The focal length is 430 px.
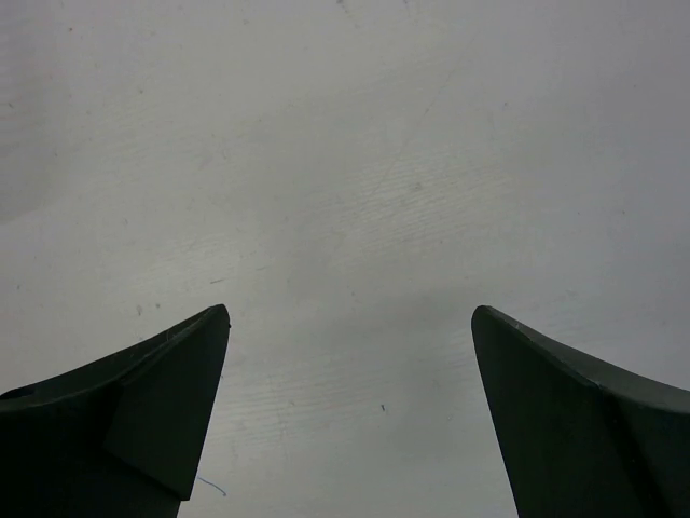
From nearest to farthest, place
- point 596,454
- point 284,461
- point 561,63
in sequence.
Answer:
point 596,454
point 561,63
point 284,461

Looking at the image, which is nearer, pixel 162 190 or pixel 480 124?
pixel 480 124

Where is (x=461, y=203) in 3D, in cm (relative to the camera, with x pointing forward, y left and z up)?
(27.0, -6.9, 4.0)

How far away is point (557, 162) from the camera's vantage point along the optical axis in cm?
26.2

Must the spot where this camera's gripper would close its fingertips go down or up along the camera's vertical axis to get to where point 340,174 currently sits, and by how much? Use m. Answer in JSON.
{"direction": "up", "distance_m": 0.078}

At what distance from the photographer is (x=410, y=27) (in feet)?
0.897

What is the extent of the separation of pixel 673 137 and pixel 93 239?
39.1 centimetres

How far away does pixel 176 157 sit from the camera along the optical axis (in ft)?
0.974

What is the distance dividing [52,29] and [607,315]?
0.434m

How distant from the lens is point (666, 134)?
0.253 metres

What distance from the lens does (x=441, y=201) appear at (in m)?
0.272

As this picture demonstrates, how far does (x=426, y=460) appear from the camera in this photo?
0.276m

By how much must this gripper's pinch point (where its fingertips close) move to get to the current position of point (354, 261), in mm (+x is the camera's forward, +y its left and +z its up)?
(131, -2, 21)

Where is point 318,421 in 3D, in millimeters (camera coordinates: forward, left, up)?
(286, 24, -105)

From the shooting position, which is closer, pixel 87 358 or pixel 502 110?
pixel 502 110

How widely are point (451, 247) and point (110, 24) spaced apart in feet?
0.953

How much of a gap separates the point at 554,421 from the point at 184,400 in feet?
0.298

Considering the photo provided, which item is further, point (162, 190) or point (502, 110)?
point (162, 190)

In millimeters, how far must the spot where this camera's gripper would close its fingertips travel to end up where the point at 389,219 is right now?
138

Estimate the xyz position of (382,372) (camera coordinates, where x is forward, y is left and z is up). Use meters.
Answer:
(0.279, -0.019, -0.070)

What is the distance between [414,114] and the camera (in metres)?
0.274

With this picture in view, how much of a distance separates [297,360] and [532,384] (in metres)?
0.205

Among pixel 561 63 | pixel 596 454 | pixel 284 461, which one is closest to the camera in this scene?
pixel 596 454

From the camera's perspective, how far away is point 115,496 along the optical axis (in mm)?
81

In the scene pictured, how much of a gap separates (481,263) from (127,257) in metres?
0.246

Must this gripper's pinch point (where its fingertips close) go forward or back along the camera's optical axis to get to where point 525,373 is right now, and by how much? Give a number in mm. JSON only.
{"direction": "back", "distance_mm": 44}

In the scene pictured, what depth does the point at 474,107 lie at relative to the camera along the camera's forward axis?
268mm
